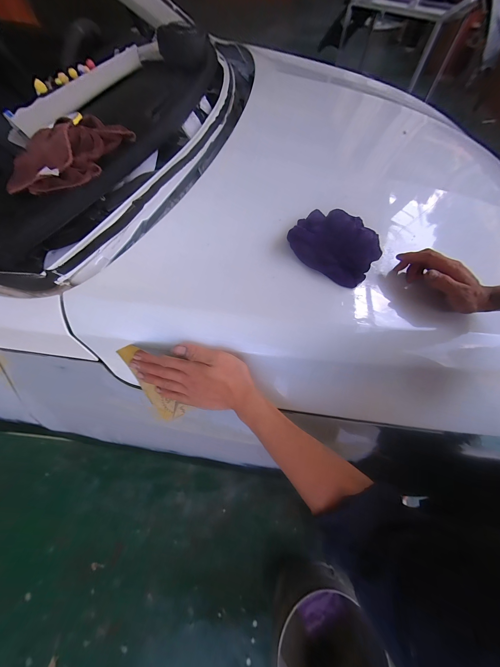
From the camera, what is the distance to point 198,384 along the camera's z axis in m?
0.332

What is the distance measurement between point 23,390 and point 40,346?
9.0 cm

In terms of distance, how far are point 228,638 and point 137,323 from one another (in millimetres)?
1191

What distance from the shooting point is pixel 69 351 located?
351 mm

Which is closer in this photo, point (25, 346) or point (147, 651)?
point (25, 346)

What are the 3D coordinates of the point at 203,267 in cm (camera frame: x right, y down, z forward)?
(-8.1, -11.4, 40.3)

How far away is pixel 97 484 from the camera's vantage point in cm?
101.7

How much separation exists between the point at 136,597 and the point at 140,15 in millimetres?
2227

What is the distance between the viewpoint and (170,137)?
1.945ft

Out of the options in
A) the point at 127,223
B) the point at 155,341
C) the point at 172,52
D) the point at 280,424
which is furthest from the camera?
the point at 172,52

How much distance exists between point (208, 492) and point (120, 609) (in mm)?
460

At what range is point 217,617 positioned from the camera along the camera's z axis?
83.8 centimetres

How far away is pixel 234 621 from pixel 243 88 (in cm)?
212.8

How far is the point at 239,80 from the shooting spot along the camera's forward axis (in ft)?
3.301

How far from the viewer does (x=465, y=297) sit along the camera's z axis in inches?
14.42

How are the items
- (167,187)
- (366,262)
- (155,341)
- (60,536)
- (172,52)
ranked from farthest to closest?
(60,536) → (172,52) → (167,187) → (366,262) → (155,341)

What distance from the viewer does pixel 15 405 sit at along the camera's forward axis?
0.380 m

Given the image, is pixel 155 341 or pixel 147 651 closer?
pixel 155 341

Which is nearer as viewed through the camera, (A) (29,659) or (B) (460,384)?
(B) (460,384)

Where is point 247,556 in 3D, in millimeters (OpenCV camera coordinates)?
(-10, 913, 952)

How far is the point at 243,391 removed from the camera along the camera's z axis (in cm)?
30.7

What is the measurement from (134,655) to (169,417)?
3.485 ft

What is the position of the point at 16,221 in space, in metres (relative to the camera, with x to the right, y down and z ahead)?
(-0.385, -0.184, 0.382)
